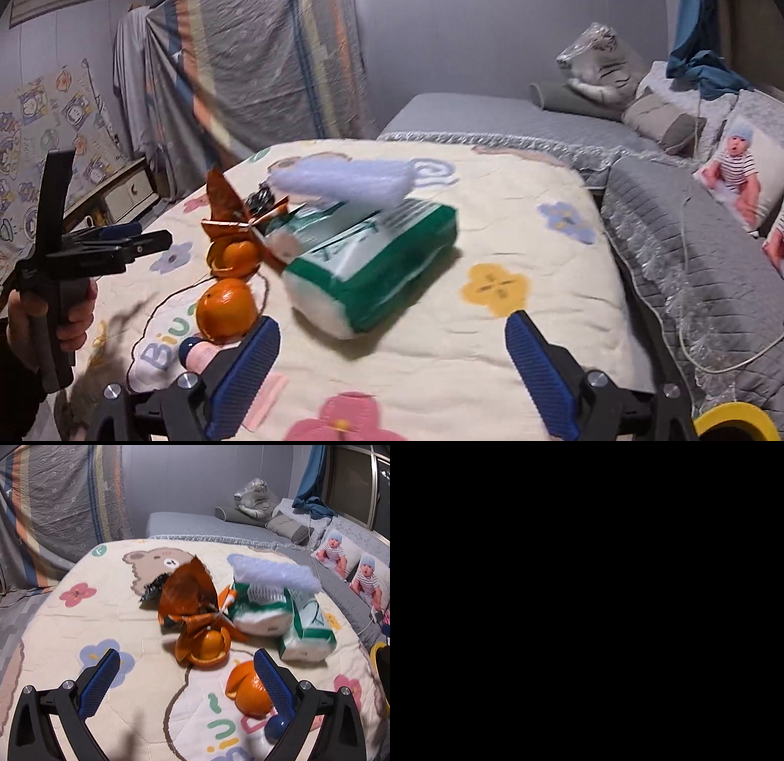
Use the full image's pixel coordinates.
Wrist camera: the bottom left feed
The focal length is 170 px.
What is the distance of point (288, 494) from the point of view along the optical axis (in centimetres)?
179.1

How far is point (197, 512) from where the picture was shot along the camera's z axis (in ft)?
5.78

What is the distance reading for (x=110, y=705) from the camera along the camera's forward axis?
136mm

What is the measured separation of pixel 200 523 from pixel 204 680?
1.40 meters

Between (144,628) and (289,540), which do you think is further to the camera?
(289,540)

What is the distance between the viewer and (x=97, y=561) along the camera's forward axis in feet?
1.25

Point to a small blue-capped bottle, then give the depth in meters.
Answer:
[276, 725], 0.118 meters

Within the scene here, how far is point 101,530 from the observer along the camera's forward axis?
1125 mm

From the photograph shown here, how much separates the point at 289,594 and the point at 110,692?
27.5cm

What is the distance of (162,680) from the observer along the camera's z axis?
0.565 ft

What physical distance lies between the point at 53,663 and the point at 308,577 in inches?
15.85

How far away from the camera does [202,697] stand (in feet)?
0.53

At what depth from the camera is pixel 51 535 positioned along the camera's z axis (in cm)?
94.9

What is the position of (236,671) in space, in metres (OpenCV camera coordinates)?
(0.048, 0.078, 0.175)

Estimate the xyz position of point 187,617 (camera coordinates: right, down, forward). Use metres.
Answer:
(-0.008, 0.016, 0.180)

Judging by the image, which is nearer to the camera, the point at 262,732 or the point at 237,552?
the point at 262,732

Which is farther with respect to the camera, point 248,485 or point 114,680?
point 248,485

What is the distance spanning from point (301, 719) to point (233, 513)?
6.280 ft
